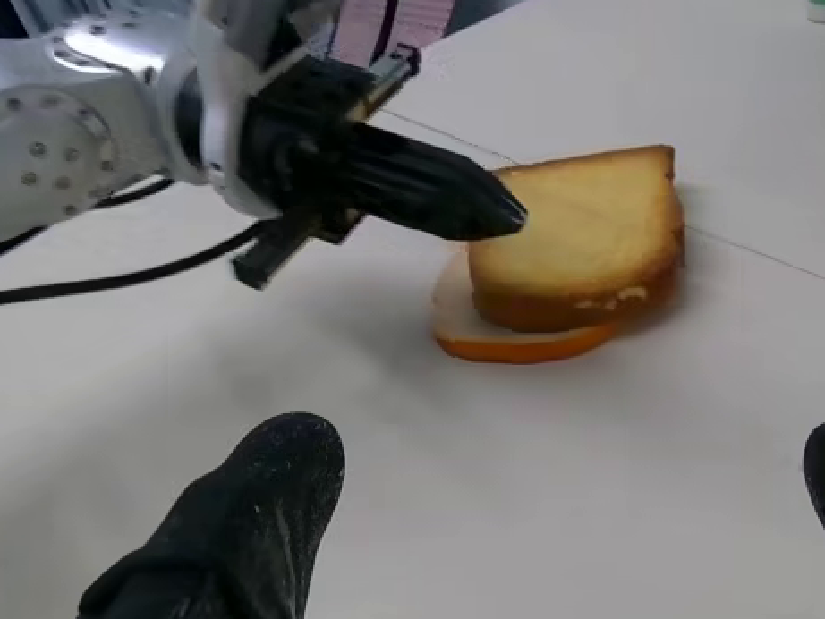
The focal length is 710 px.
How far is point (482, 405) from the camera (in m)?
0.316
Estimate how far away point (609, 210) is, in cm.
35.5
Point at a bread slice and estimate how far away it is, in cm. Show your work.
Location: (593, 228)
Endpoints: (467, 260), (684, 225)
Span in pixels = √((684 - 467)² + (260 - 225)²) = 220 px
True span ≈ 10.6 cm
Depth = focal length × true span / span in pixels = 710 × 10.6 / 220 = 34.2 cm
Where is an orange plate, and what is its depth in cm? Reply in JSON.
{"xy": [501, 342], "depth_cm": 32.8}
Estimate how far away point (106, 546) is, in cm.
31.0
